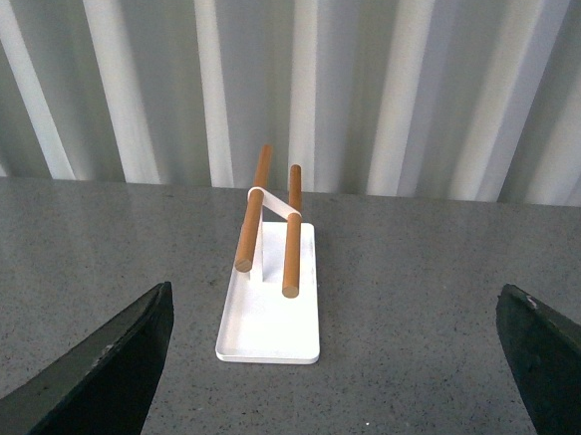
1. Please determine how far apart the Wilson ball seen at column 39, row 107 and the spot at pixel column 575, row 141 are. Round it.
I can't spot any Wilson ball.
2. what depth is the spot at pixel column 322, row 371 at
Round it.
0.40 m from the camera.
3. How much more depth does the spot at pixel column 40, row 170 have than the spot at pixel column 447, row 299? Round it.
Around 0.28 m, I think.
